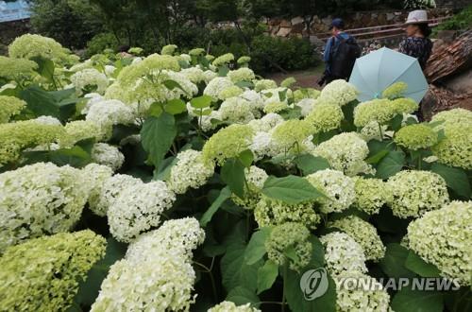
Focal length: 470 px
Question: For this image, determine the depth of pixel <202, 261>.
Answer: 263.8 centimetres

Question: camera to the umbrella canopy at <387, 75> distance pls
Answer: 485.8 centimetres

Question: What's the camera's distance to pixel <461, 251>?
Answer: 233.5 centimetres

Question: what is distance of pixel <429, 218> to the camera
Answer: 243.0 centimetres

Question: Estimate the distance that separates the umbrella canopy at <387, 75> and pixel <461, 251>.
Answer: 288.3 centimetres

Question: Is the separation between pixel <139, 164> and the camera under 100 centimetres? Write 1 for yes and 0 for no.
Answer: 0

